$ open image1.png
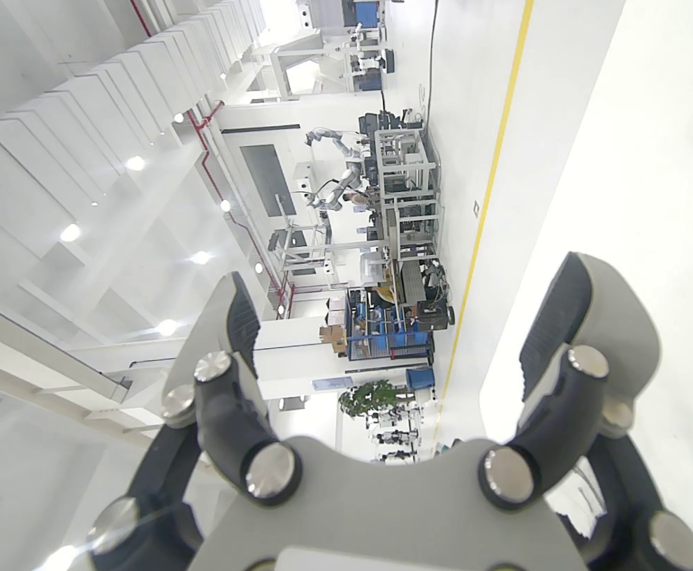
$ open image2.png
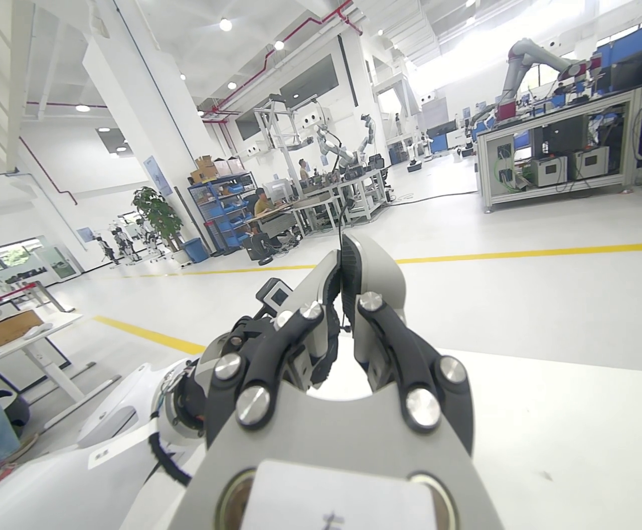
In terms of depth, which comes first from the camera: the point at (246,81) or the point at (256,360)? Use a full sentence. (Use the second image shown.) In the depth comparison of the point at (246,81) and the point at (256,360), the closer one is the point at (256,360).
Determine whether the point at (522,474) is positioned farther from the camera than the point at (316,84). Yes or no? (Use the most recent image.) No
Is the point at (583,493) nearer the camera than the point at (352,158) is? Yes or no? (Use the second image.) Yes
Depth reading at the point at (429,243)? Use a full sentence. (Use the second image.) The estimated depth of the point at (429,243) from the camera is 2.55 m.
